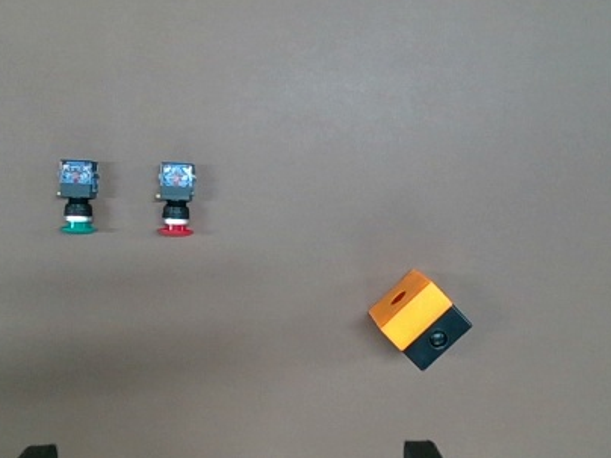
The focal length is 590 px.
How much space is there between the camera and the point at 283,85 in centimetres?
63.7

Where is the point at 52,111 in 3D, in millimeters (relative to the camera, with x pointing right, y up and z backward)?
(-276, 129, -623)

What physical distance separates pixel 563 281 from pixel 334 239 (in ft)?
0.878

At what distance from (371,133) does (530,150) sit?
178 millimetres

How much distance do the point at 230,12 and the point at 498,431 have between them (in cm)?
56.9

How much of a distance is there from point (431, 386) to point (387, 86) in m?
0.346

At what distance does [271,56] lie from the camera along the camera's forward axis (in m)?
0.632

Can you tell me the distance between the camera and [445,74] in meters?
0.647

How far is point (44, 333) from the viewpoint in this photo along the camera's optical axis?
651 millimetres

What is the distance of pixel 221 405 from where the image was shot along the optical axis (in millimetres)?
675

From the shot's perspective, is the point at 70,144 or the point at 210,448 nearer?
the point at 70,144

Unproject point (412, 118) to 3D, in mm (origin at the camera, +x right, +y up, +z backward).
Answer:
(116, 121, -650)

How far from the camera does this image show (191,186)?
0.618 meters

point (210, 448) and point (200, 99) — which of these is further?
point (210, 448)

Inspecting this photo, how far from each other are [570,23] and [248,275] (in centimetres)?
44.5

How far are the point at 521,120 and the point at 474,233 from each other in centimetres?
13.4

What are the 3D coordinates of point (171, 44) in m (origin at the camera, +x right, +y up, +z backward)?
(-0.144, 0.198, -0.624)

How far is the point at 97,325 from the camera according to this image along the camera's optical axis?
0.654m

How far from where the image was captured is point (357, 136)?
64.9 centimetres

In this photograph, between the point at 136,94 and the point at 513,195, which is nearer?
the point at 136,94

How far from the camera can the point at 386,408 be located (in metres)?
0.689
